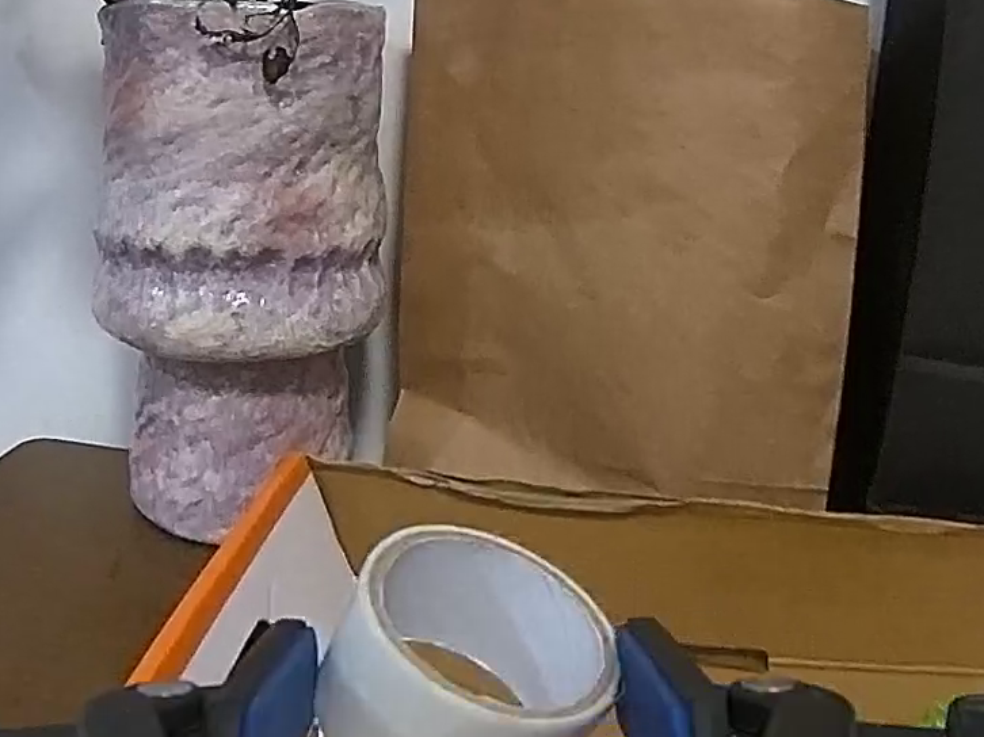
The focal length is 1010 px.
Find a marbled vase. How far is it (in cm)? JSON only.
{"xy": [246, 188], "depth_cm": 38.1}
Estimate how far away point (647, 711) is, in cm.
12.4
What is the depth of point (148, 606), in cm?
39.6
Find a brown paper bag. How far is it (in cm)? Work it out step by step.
Pixel: (629, 176)
Edge pixels: (408, 124), (860, 161)
Size in the image = sqrt((860 - 408)^2 + (161 - 124)^2) = 454 px
Physical size: about 20.2 cm
Depth = focal length * physical size / size in the image = 1010 * 20.2 / 454 = 44.9 cm
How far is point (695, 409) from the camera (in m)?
0.428
